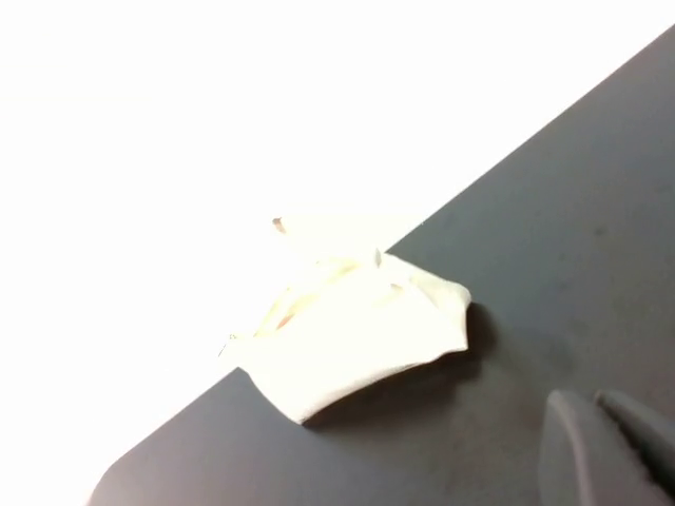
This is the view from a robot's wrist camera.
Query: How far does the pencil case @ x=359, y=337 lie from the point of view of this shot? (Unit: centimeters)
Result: 48.8
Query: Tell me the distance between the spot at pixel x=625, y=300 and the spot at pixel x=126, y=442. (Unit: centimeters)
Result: 70.0
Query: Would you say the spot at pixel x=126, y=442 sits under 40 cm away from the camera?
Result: No.
